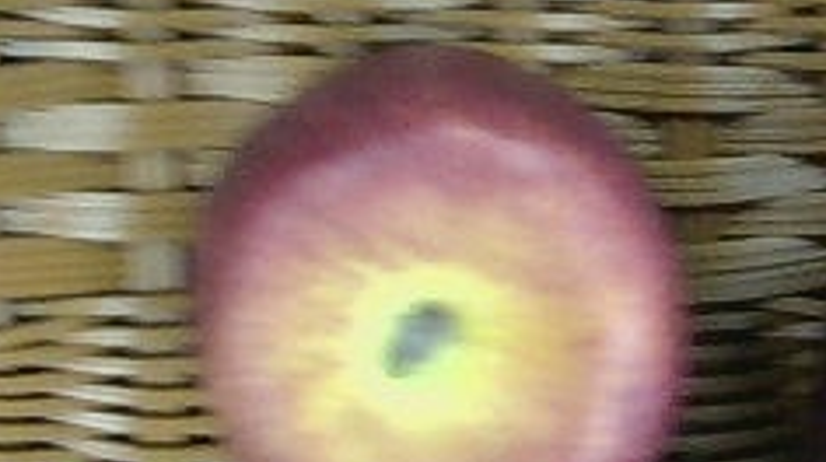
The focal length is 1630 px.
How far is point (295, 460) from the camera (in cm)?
22.5
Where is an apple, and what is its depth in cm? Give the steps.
Pixel: (439, 288)
Opposite edges: (235, 460), (640, 171)
Size in the image = sqrt((640 - 235)^2 + (460 - 171)^2) = 498 px
Actual size: about 7.1 cm
Distance from the camera = focal length * actual size / size in the image = 1630 * 7.1 / 498 = 23.2 cm
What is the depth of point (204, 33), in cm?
28.8
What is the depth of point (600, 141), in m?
0.237
